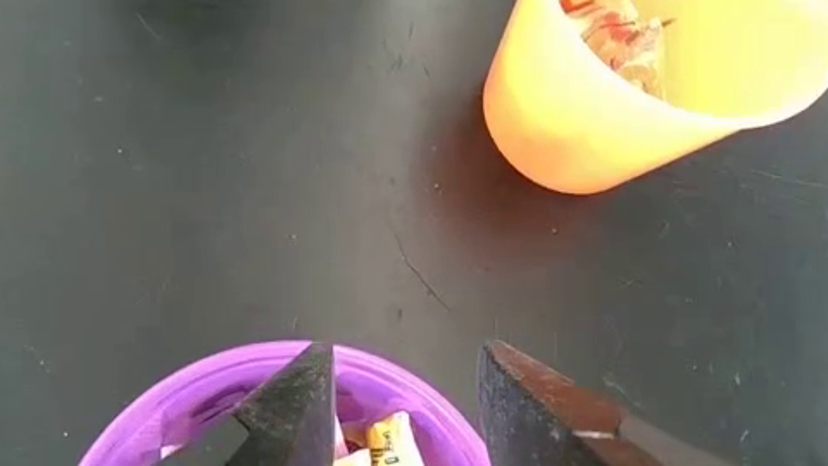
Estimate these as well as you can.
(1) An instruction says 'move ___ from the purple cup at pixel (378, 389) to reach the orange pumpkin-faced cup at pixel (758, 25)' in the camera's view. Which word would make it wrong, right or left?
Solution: left
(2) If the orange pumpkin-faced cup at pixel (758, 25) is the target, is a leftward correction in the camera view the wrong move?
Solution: yes
